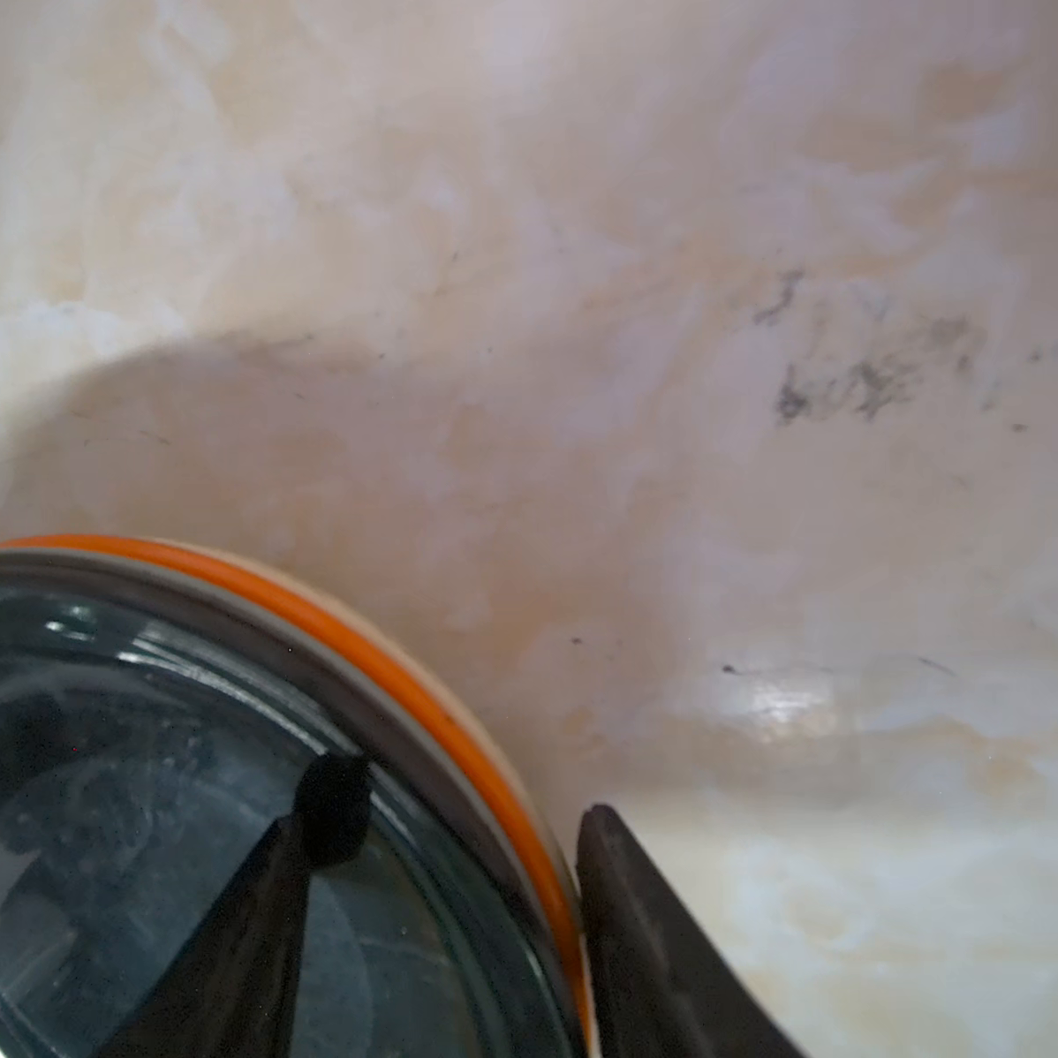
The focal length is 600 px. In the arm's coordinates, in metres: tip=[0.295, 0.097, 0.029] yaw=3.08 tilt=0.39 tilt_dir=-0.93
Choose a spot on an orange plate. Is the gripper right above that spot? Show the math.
Orange plate: at (539, 866)
Spot straight below the gripper: (468, 769)
Offset right in the image ≈ 0.017 m
Offset up in the image ≈ 0.006 m, after correcting for the viewing angle (in raw pixels, the point is below the landing spot)
Image right, in the arm's axes = (cos(yaw), sin(yaw)) = (cos(3.08), sin(3.08)) = (-0.998, 0.062)
Image up, in the arm's axes = (-sin(yaw), cos(yaw)) = (-0.062, -0.998)
Move = offset right × image right + offset up × image up = 0.017 × (-0.998, 0.062) + 0.006 × (-0.062, -0.998) = (-0.017, -0.005) m
Goal = tip + move = (0.295, 0.097) + (-0.017, -0.005) = (0.278, 0.092) m
Length of the move = √((-0.017)² + (-0.005)²) = 0.018 m
Lined up (within 0.02 m)? 0.018 < 0.02, so yes
